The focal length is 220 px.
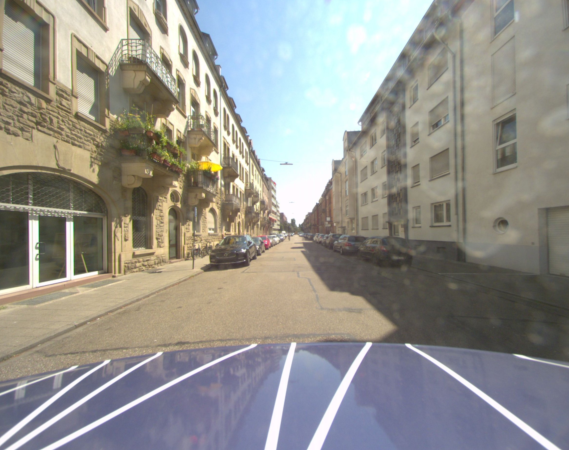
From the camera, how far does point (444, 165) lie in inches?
477

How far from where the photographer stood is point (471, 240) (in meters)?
10.1

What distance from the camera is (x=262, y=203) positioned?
4927cm

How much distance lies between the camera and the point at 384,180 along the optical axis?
19.8 metres

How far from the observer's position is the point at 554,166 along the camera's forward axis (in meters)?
6.86

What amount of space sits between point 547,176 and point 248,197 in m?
31.8

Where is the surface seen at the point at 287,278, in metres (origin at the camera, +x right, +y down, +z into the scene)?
(0.14, 2.02, 8.39)

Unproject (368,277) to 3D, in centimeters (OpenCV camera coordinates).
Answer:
(320, 200, 827)

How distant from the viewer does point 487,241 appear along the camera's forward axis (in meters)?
9.26

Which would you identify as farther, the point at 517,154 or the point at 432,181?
the point at 432,181

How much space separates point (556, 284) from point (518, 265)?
1.45 metres

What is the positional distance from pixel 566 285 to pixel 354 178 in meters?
24.0

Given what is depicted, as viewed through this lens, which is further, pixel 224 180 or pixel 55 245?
pixel 224 180

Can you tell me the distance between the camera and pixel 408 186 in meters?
15.7

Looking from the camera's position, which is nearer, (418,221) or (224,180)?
(418,221)

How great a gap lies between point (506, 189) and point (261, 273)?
10418 mm

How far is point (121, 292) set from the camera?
6.96m

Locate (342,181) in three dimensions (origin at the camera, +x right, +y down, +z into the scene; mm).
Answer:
(9943, -7261, 37480)

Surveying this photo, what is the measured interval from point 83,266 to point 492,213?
16.4 metres

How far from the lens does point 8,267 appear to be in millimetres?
8800

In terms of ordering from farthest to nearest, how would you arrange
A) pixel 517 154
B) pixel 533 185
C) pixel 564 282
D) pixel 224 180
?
pixel 224 180
pixel 517 154
pixel 533 185
pixel 564 282

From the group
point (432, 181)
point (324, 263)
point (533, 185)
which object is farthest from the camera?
point (432, 181)

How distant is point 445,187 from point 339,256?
7.46m
